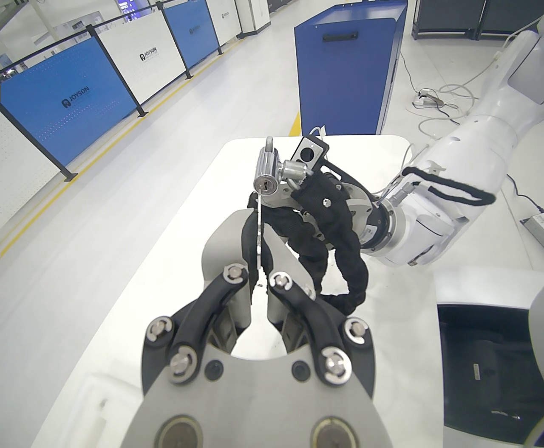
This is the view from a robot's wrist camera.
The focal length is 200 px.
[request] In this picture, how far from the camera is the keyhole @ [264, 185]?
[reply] Estimated at 0.15 m.
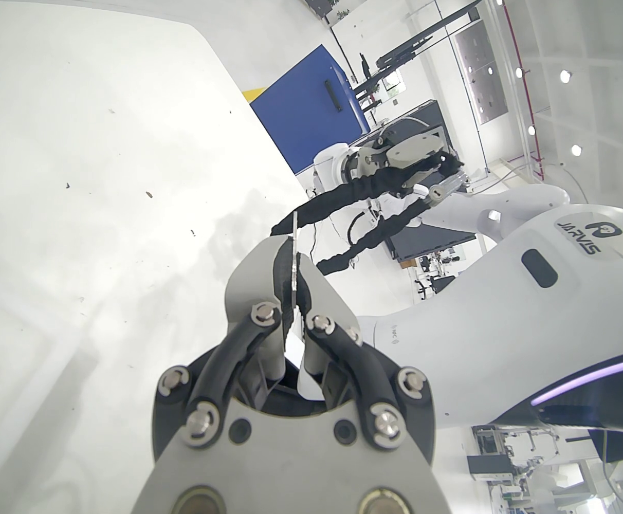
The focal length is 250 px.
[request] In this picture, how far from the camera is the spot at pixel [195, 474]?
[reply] Estimated at 0.05 m.
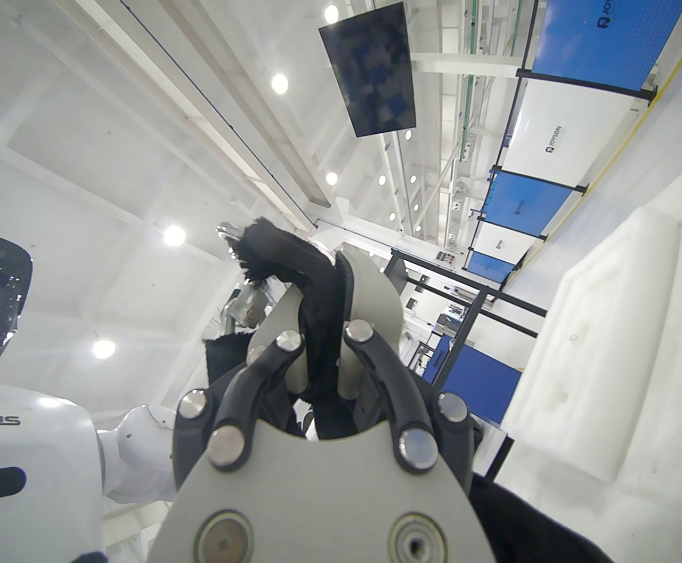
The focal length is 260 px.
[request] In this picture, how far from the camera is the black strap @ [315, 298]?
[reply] Estimated at 0.11 m.
